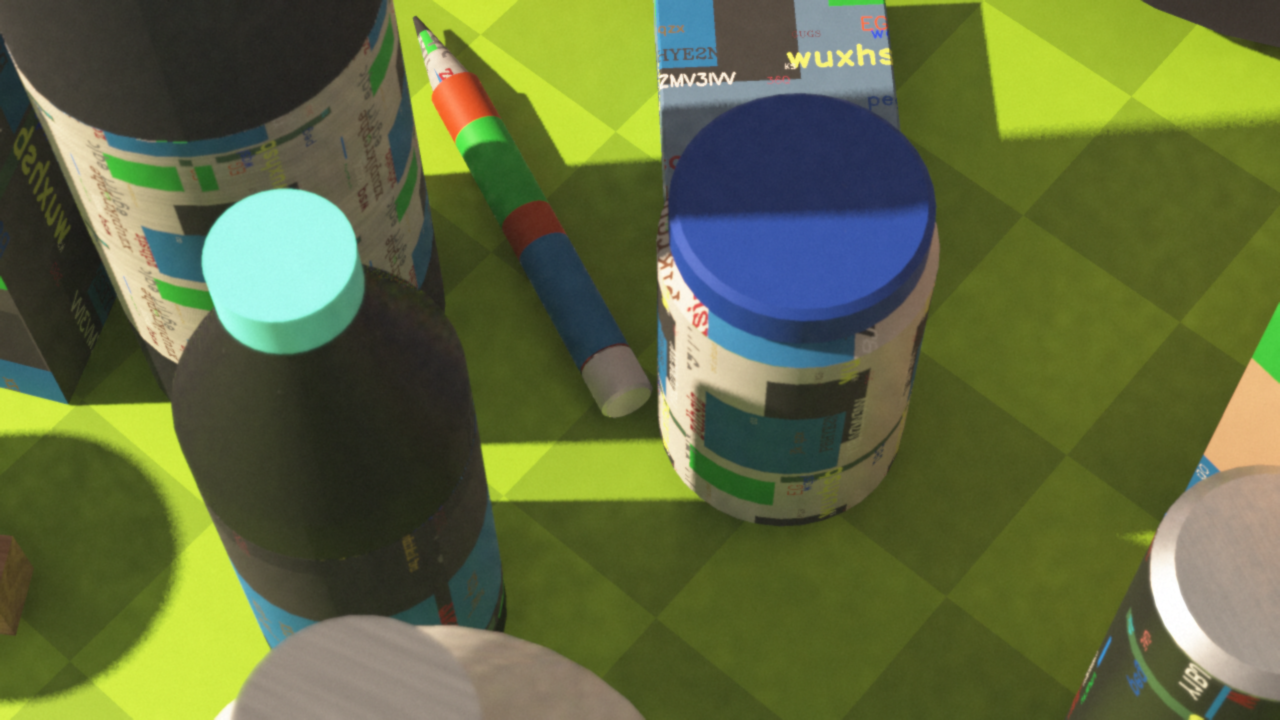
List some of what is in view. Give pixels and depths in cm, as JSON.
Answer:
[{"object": "bottle", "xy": [334, 430], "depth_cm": 45.4}]

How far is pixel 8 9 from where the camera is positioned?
1.513ft

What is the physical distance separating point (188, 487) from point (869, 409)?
195mm

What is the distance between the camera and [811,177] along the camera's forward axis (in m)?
0.522

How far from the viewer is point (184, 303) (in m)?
0.552

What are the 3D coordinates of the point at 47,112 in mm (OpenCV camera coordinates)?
(-133, -56, 497)

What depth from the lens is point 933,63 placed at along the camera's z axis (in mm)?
681

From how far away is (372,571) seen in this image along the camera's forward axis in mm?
493

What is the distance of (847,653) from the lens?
59.2 cm

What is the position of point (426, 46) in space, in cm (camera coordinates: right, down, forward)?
(-6.5, -9.5, 67.3)

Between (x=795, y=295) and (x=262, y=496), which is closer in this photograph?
(x=262, y=496)

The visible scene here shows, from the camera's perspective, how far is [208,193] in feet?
1.653

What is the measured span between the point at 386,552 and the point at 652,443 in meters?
0.148

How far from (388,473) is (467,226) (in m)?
0.200

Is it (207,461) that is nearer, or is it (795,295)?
(207,461)

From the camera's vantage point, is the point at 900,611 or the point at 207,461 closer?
the point at 207,461

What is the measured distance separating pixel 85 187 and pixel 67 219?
0.079 m

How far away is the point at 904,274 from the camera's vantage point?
510 millimetres
